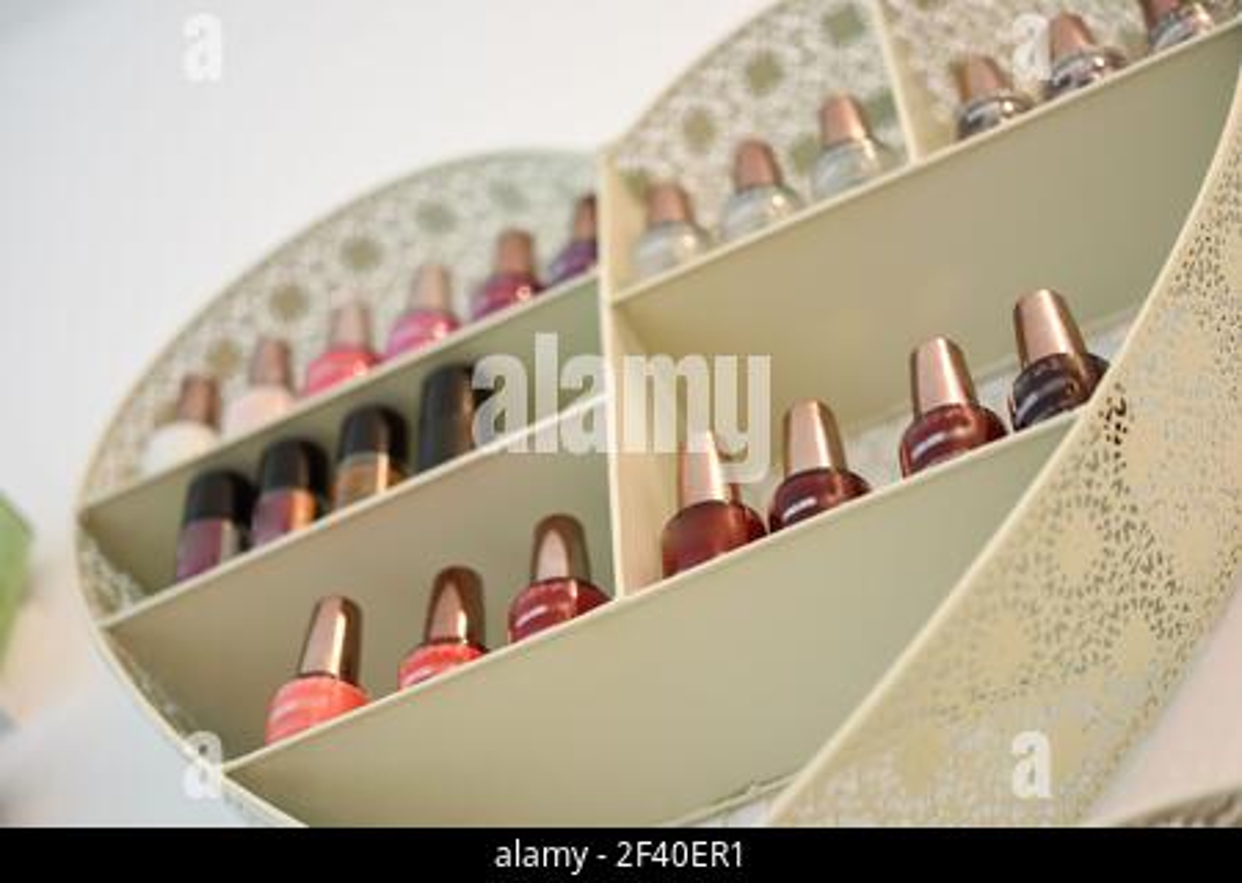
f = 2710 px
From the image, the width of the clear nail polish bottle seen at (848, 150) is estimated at 4 cm.
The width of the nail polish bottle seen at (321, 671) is 4 cm.
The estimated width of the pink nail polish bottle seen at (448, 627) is 3 cm.
